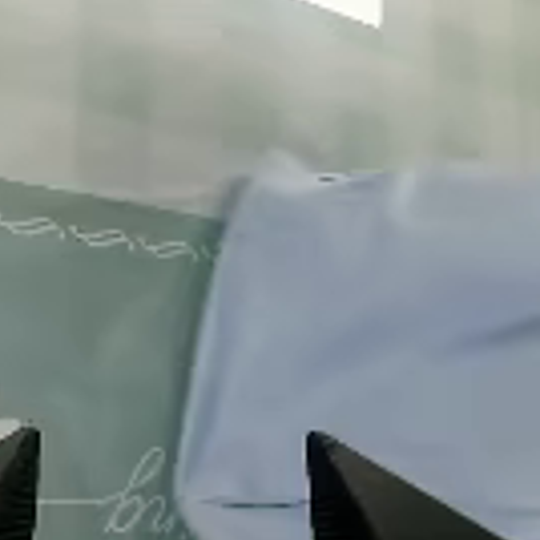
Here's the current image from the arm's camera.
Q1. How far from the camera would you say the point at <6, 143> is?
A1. 40.3 centimeters or so.

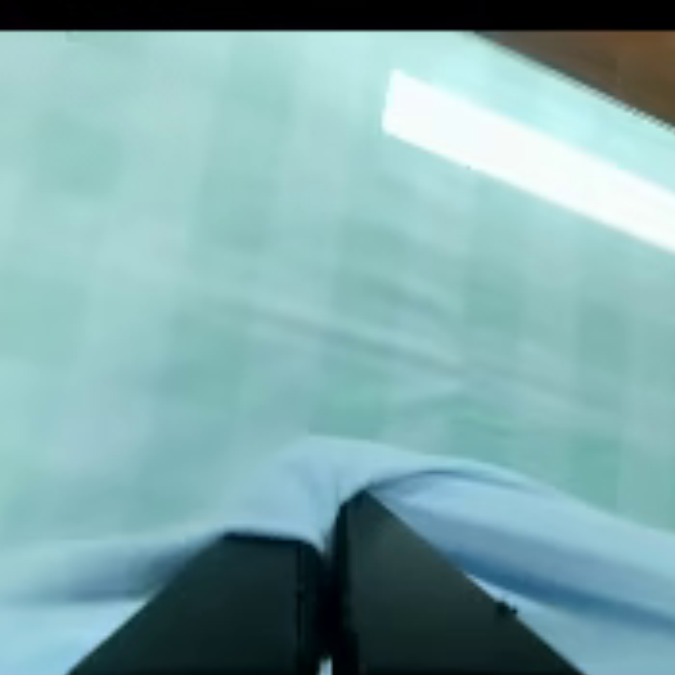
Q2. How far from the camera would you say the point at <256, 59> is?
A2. 48.2 centimeters or so.

